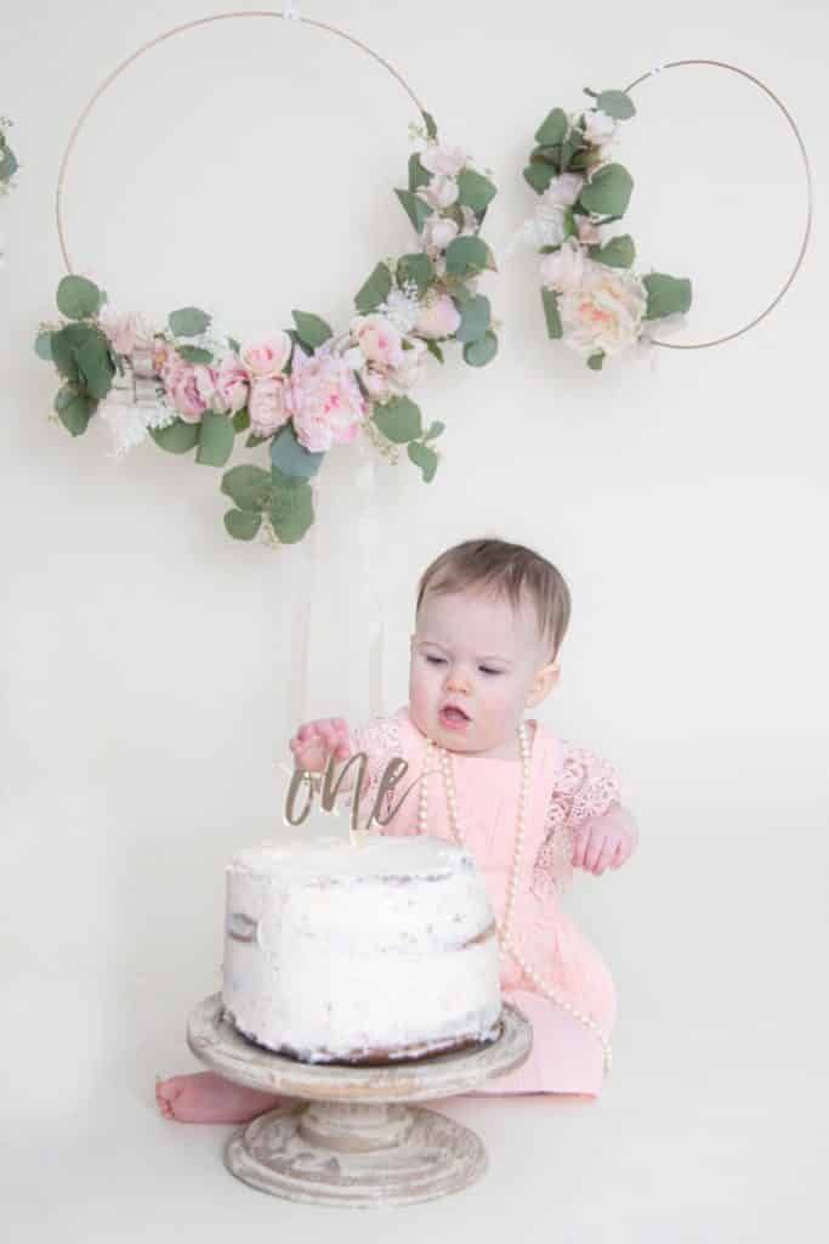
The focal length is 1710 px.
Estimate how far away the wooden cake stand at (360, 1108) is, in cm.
185.9
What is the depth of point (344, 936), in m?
1.799
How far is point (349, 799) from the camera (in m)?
2.033
